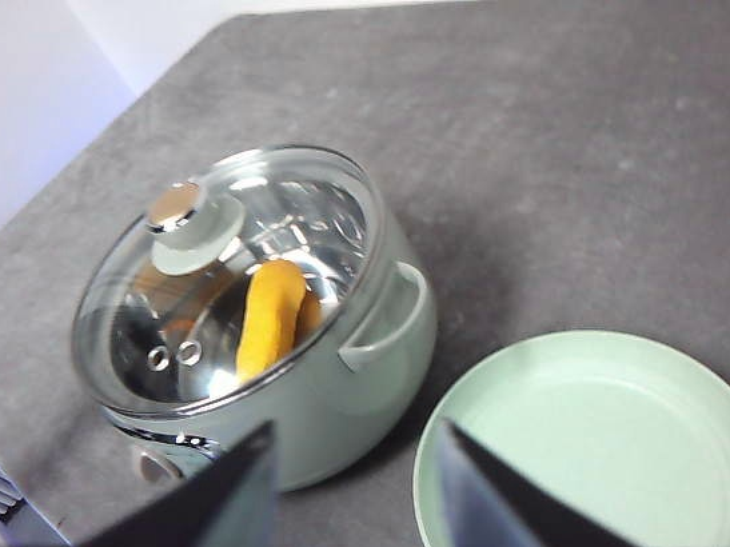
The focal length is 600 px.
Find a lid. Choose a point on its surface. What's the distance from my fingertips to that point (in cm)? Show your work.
Where the fingertips would meet: pixel (358, 434), depth ≈ 13.4 cm
Lid: pixel (156, 327), depth ≈ 47.9 cm
Ahead = object depth - fingertip depth = 47.9 - 13.4 = 34.5 cm
Right of the fingertips ≈ -16.1 cm
Down from the fingertips ≈ -1.9 cm
Straight-line distance = √(ahead² + right² + down²) = √(34.5² + (-16.1)² + (-1.9)²) = 38.1 cm
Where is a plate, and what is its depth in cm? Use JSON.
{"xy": [610, 419], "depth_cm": 38.6}
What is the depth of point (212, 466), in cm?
10.5
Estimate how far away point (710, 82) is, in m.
0.53
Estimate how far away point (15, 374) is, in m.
0.70
